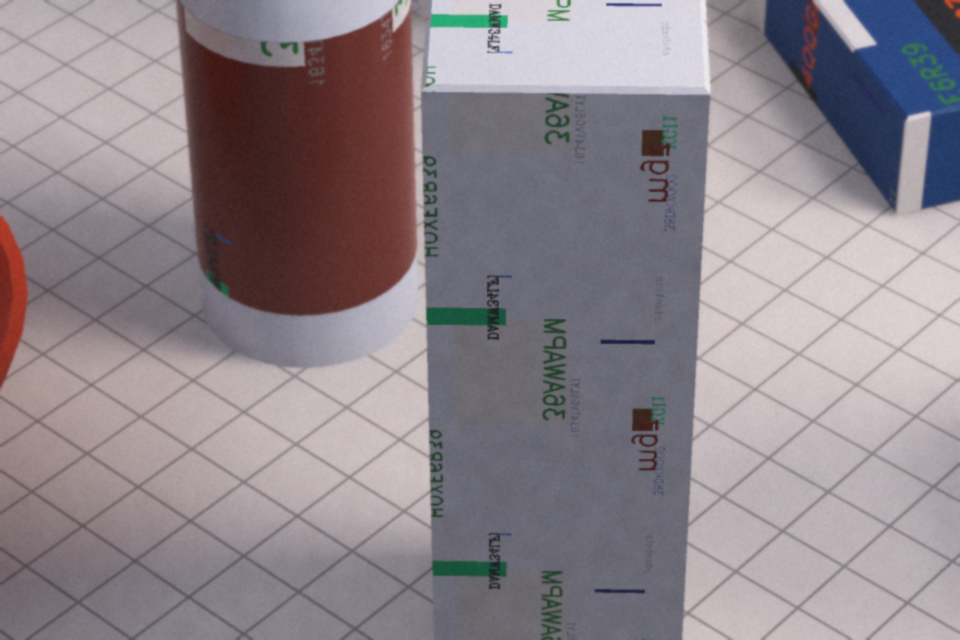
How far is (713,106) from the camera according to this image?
2.419 ft

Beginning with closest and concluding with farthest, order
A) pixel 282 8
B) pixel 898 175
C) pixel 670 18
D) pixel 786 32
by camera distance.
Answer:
pixel 670 18 < pixel 282 8 < pixel 898 175 < pixel 786 32

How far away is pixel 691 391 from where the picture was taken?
0.475 m

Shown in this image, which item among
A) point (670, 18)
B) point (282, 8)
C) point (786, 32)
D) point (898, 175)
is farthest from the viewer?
point (786, 32)

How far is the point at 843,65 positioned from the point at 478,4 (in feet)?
0.894

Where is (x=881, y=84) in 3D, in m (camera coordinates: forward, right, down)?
(0.696, 0.092, -0.054)

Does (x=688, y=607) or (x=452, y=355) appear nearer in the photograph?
(x=452, y=355)

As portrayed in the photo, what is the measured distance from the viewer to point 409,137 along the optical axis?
0.646 meters

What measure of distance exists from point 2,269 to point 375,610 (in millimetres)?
106

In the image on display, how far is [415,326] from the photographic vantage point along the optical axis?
67.4 cm

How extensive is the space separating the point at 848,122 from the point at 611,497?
0.249m

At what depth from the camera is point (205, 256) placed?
0.660 m

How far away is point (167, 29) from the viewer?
764mm

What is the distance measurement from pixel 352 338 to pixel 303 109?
0.210 ft

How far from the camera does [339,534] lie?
0.624 m

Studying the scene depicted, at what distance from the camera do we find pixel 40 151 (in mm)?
725

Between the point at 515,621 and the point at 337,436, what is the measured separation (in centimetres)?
14.4

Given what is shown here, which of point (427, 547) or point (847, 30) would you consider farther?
point (847, 30)

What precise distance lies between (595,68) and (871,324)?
0.803 ft

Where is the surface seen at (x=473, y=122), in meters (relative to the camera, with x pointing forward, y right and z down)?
(0.443, -0.001, -0.029)

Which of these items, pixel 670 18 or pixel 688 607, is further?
pixel 688 607

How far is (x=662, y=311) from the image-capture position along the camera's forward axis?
46.5 centimetres

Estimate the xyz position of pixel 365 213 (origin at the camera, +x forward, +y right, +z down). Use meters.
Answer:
(0.642, -0.024, -0.023)
